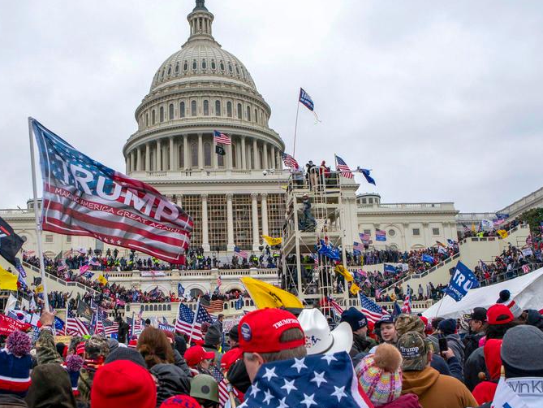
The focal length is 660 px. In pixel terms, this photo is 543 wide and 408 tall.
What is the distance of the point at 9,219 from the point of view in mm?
70598

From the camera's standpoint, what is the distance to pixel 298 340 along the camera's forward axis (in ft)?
11.6

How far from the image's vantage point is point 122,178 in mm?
12077

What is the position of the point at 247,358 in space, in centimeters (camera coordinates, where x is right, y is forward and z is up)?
(-13, 354, -82)

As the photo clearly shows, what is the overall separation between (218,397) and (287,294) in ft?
19.1

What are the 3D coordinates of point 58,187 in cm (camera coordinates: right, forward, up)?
(-384, 1165, 30)

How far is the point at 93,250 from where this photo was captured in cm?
6329

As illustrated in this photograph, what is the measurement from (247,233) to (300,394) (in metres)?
67.0

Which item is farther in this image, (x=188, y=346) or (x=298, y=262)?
(x=298, y=262)

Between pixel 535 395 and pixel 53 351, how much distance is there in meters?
4.84

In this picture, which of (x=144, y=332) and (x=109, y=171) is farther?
(x=109, y=171)

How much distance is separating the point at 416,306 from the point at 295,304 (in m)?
30.6

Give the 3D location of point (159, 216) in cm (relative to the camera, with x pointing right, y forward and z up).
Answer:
(-206, 1204, -23)

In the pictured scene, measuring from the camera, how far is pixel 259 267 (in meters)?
51.4

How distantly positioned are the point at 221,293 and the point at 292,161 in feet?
38.2

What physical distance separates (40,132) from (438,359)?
327 inches

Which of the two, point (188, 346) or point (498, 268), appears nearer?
point (188, 346)

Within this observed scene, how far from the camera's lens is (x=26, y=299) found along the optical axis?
33.9 m

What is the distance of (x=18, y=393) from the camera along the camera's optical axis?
425 centimetres

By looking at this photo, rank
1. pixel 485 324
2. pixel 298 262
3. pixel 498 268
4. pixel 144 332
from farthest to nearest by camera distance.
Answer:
pixel 498 268
pixel 298 262
pixel 485 324
pixel 144 332

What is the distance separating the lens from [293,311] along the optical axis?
22.3ft

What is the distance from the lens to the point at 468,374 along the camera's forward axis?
6.92 meters

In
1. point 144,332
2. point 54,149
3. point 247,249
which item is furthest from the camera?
point 247,249
